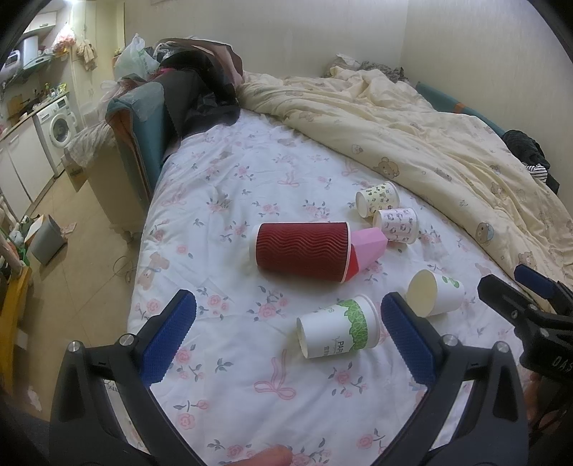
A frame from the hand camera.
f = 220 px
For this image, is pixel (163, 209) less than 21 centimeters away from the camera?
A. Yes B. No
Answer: B
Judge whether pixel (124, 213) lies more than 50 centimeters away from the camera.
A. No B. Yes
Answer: B
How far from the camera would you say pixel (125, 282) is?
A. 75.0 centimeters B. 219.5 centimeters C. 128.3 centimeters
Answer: A
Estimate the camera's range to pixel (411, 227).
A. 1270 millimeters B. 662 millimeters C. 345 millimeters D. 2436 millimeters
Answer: C
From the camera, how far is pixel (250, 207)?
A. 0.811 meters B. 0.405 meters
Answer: B
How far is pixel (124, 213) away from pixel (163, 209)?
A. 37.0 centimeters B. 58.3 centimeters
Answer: B
